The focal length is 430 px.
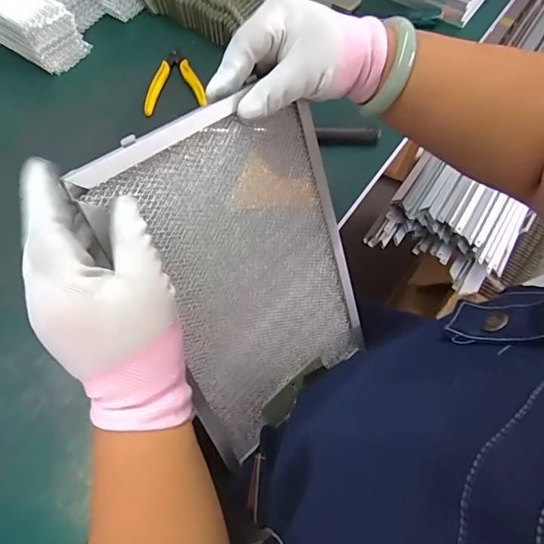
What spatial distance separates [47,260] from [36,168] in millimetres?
51

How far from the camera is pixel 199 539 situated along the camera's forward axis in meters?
0.243

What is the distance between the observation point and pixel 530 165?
372mm

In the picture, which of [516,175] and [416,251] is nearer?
[516,175]

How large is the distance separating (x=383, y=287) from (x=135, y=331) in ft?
2.204

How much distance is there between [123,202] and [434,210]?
0.485 meters

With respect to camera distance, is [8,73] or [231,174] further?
[8,73]

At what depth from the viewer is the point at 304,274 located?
42.3cm

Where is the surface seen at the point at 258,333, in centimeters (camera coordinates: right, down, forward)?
(-1.6, 5.5, 40.8)

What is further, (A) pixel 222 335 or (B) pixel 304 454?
(A) pixel 222 335

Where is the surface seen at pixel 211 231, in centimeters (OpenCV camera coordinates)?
(-4.9, -3.2, 32.6)

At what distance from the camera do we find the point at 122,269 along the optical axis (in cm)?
23.4

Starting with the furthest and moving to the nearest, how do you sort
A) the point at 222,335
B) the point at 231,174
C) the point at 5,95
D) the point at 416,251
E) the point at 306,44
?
the point at 416,251 → the point at 5,95 → the point at 222,335 → the point at 231,174 → the point at 306,44

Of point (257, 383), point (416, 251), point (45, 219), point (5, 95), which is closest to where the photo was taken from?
point (45, 219)

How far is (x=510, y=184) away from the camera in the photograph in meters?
0.393

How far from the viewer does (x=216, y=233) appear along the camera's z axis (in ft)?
1.082

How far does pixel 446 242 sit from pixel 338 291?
25.0 centimetres

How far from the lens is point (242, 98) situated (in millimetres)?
297

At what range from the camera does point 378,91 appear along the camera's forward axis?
0.334 metres

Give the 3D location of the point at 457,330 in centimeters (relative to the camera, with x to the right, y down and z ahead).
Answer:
(10.6, 3.3, 27.2)

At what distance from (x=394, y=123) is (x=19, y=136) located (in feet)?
1.426

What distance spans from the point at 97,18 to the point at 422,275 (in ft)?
2.147

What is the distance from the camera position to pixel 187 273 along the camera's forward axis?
0.322 metres
